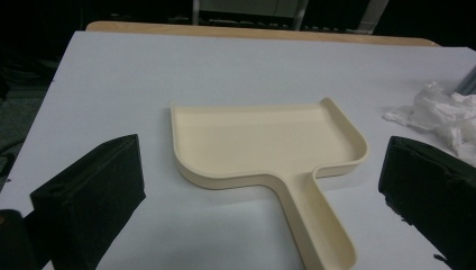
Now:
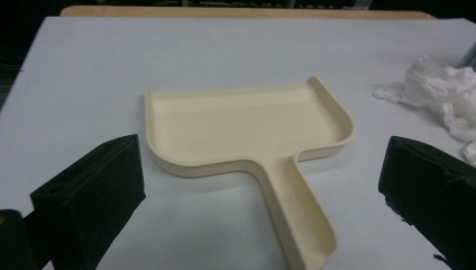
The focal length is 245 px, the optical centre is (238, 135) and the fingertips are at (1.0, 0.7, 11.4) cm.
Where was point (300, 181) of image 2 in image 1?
[318, 197]
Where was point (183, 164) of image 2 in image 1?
[208, 176]
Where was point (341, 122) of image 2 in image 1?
[355, 142]
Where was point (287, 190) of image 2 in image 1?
[306, 204]
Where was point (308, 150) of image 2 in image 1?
[325, 167]
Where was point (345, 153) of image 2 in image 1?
[359, 172]
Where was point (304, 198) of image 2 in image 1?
[323, 213]
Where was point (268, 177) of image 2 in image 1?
[289, 191]
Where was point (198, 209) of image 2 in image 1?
[220, 220]
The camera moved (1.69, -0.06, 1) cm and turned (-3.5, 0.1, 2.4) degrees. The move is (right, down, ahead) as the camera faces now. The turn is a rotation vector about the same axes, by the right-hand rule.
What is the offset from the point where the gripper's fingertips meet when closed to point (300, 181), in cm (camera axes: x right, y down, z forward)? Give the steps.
In image 1: (318, 197)
Lens distortion: small
Corrected for the turn = (318, 197) rotated by (3.5, -0.1, -2.4) degrees = (319, 178)
Disparity in x = 319 − 300 = 19 px
Pixels from centre = 319 − 238 = 81 px
Depth = (focal length × move right − pixels from centre × move ahead) ÷ disparity = (245 × 1.69 − 81 × 1) ÷ 19 = (414.05 − 81) ÷ 19 = 333.05 ÷ 19 = 17.5 cm
Right of the camera = (x − centre x) × depth ÷ focal length = (300 − 238) × 17.5 ÷ 245 = 4.4 cm
Down from the camera = (y − centre y) × depth ÷ focal length = (181 − 135) × 17.5 ÷ 245 = 3.3 cm
From the fingertips = (right, down, depth) − fingertips = (4.4, 3.3, 17.5) − (1.0, 0.7, 11.4) = (3.4, 2.6, 6.1) cm
Between the fingers? no
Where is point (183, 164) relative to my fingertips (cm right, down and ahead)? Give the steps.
In image 1: (208, 176)
Lens distortion: small
Corrected for the turn = (208, 176) rotated by (3.5, -0.1, -2.4) degrees = (209, 162)
Disparity in x = 209 − 183 = 26 px
Pixels from centre = 209 − 238 = -29 px
Depth = (focal length × move right − pixels from centre × move ahead) ÷ disparity = (245 × 1.69 − (-29) × 1) ÷ 26 = (414.05 − (-29)) ÷ 26 = 443.05 ÷ 26 = 17.0 cm
Right of the camera = (x − centre x) × depth ÷ focal length = (183 − 238) × 17.0 ÷ 245 = -3.8 cm
Down from the camera = (y − centre y) × depth ÷ focal length = (164 − 135) × 17.0 ÷ 245 = 2.0 cm
From the fingertips = (right, down, depth) − fingertips = (-3.8, 2.0, 17.0) − (1.0, 0.7, 11.4) = (-4.8, 1.3, 5.6) cm
Between the fingers? no
